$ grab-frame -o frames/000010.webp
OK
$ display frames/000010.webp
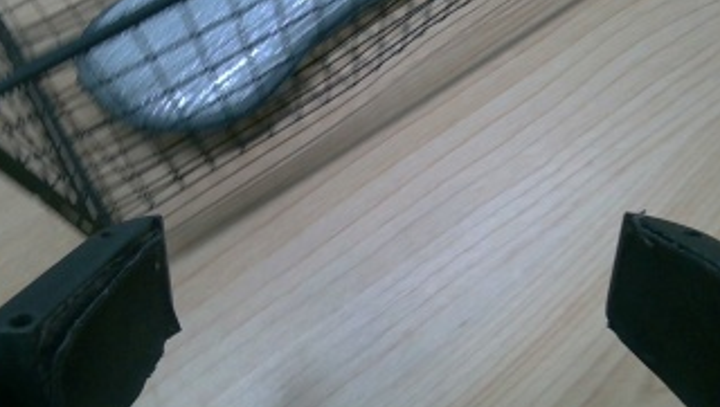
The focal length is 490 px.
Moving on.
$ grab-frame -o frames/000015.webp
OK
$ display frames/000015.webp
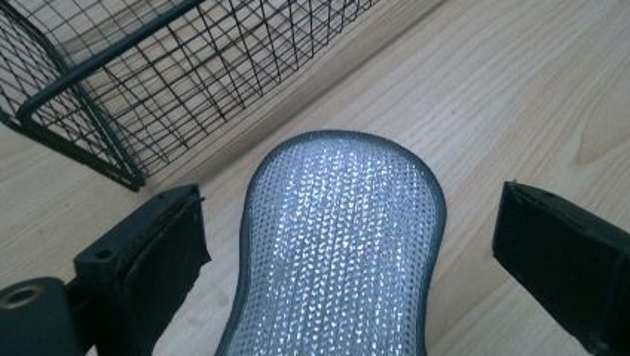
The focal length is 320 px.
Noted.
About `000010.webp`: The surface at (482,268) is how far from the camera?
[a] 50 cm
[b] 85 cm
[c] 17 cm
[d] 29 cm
c
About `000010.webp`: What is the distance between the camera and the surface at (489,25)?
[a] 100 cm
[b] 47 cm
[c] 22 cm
c
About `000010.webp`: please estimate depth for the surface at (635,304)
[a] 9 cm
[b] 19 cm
a
